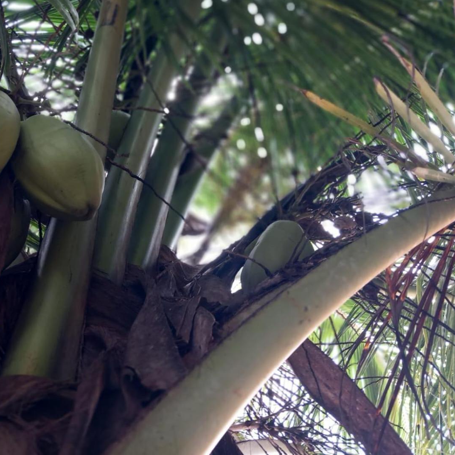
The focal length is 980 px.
As the crow flies, the withered leaf blade at pixel (153,345) to the coconut stalk at pixel (139,148) is 0.67 m.
Of the coconut stalk at pixel (139,148) and the withered leaf blade at pixel (153,345), the more distant from the viewpoint is the coconut stalk.
The surface at (99,313) and the coconut cluster at pixel (2,139) are 0.44 m apart.
The range from the camera to the coconut cluster is 1.91 m.
The distance from the camera to the surface at (291,323) is 1.89 m.
The camera is separated from the surface at (99,313) by 2.08 m.
The distance between the lens and the surface at (63,159) is 1.95 m.
The surface at (253,367) has a depth from the camera of 1.84 m.
